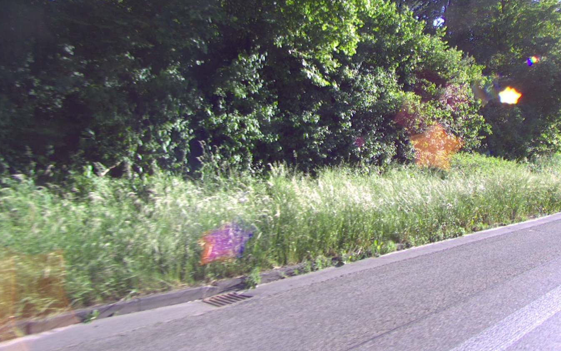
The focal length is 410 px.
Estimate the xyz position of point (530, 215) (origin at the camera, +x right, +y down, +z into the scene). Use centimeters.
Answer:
(745, 115, 1205)

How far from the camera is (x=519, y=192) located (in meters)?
13.0

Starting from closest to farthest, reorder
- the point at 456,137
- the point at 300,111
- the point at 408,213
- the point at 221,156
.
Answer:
1. the point at 408,213
2. the point at 221,156
3. the point at 300,111
4. the point at 456,137

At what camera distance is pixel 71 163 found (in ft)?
25.9

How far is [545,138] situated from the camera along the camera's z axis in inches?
1000

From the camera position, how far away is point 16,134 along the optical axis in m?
8.37

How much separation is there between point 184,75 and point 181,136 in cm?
212

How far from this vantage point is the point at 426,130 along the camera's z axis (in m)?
14.8

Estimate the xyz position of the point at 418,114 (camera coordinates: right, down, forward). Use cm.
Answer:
(469, -199, 1379)

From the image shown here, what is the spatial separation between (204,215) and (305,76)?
251 inches

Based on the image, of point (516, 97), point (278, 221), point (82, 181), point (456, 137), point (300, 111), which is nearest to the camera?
point (278, 221)

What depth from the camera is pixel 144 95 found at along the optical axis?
919cm

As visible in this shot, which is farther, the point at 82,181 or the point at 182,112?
the point at 182,112

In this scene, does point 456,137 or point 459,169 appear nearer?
point 459,169

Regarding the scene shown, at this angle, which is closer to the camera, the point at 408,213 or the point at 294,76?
the point at 408,213

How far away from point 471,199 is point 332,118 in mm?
4357

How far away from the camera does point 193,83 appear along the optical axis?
35.1 ft

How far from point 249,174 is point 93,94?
3656mm

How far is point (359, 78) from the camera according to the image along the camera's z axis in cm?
1281

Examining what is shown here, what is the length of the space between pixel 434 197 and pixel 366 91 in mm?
3808

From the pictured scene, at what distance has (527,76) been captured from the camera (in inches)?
933

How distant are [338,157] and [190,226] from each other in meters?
7.09

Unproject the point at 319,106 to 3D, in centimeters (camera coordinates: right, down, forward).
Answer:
(113, -190, 1188)
